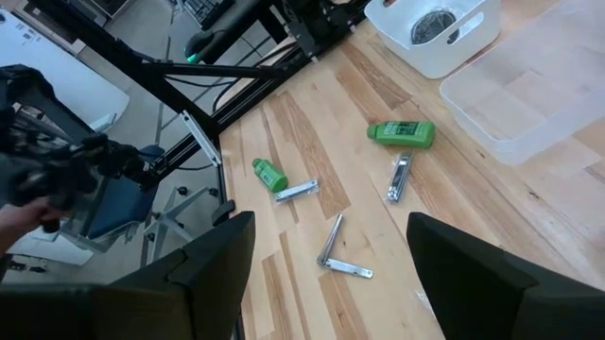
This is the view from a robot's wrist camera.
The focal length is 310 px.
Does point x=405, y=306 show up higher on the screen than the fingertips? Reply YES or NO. NO
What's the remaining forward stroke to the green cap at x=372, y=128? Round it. 38 cm
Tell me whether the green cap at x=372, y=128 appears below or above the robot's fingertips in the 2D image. above
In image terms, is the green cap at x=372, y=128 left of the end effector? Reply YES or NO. NO
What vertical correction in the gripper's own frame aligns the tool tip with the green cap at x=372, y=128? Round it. down by 5 cm
